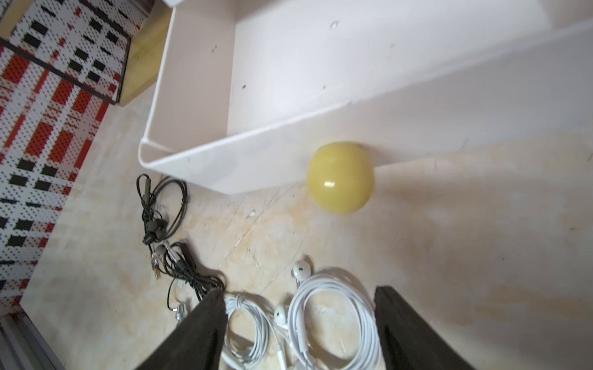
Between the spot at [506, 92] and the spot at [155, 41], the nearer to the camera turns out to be the spot at [506, 92].
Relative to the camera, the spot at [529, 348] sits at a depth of 4.9 inches.
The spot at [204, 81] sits 6.3 inches from the camera.
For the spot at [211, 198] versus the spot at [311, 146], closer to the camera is the spot at [311, 146].
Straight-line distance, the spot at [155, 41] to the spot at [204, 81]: 17.6 inches.
